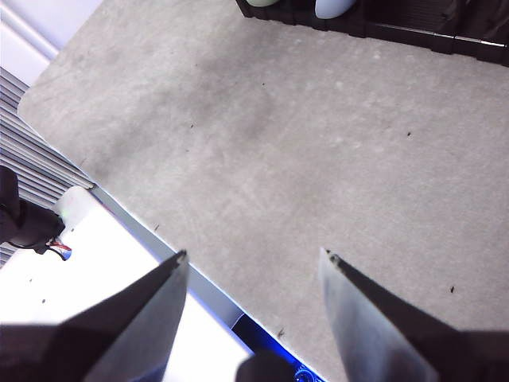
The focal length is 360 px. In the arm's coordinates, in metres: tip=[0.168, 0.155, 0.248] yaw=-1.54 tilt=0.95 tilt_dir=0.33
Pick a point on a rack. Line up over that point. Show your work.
Rack: pixel (413, 25)
Where the gripper would land: (356, 341)
Offset right in the image ≈ 0.112 m
Offset up in the image ≈ 0.340 m
Image right, in the arm's axes = (cos(yaw), sin(yaw)) = (cos(-1.54), sin(-1.54)) = (0.031, -1.000)
Image up, in the arm's axes = (-sin(yaw), cos(yaw)) = (1.000, 0.031)
Move = offset right * image right + offset up * image up = 0.112 * (0.031, -1.000) + 0.340 * (1.000, 0.031) = (0.343, -0.101) m
New position = tip + move = (0.168, 0.155) + (0.343, -0.101) = (0.511, 0.054) m
Length of the move = sqrt(0.343^2 + (-0.101)^2) = 0.358 m
Lined up before moving (within 0.02 m)? 0.358 >= 0.02, so no
